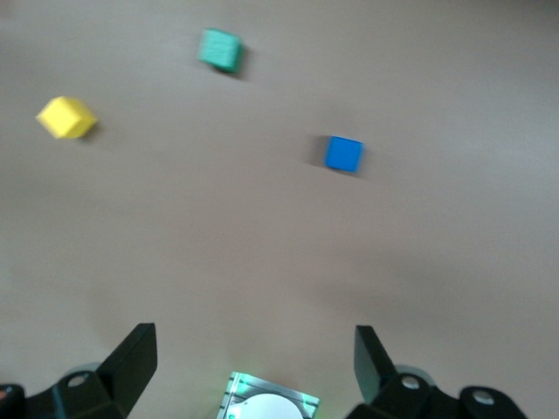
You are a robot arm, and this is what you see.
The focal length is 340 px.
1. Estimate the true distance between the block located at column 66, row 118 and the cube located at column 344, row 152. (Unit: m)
roughly 0.466 meters
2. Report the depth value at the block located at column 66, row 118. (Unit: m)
roughly 0.562 meters
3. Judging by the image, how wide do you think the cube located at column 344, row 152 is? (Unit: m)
roughly 0.053 meters
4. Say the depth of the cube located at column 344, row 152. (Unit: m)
roughly 0.543 meters
